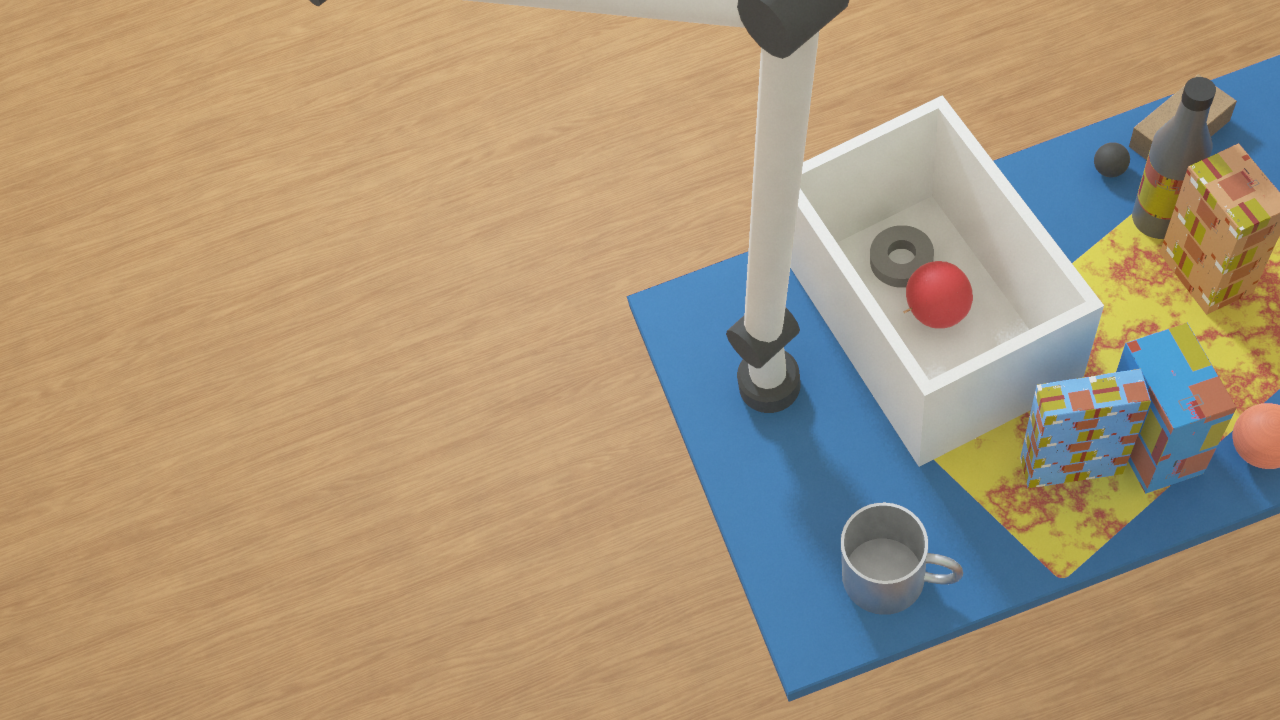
Which is at a greater distance from the camera, the surface at (584, 639) or the ball at (1259, 435)?
the surface at (584, 639)
Which is at a greater distance from the camera, the surface at (1082, 429) or the surface at (1042, 138)?
the surface at (1042, 138)
Which is at a greater distance from the camera, the surface at (386, 615) or the surface at (1085, 401)?
the surface at (386, 615)
Range to the box at (1176, 407)?
about 1.39 m
The surface at (1201, 114) — depth?
about 1.48 m
Where along the depth axis is the surface at (1195, 209), counting from the camera?
about 1.52 m
Could you work out the distance between the ball at (1259, 435) and the box at (1176, 407)?
about 0.14 m
Estimate, in the real 3D scene, the distance from the surface at (1042, 138) to the surface at (1085, 401).
about 1.46 m
